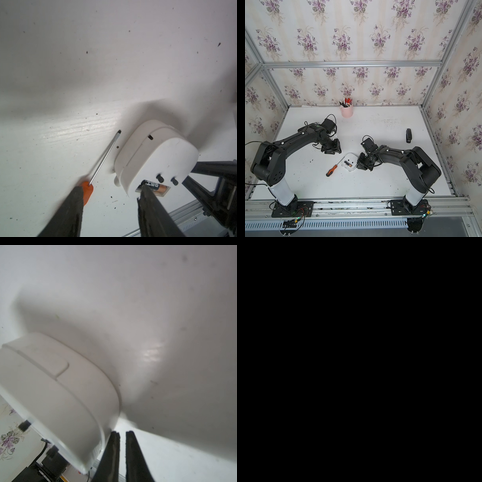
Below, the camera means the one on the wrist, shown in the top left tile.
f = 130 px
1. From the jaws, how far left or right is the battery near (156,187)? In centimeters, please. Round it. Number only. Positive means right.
+5
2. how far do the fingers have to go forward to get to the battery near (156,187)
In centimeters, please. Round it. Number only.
5
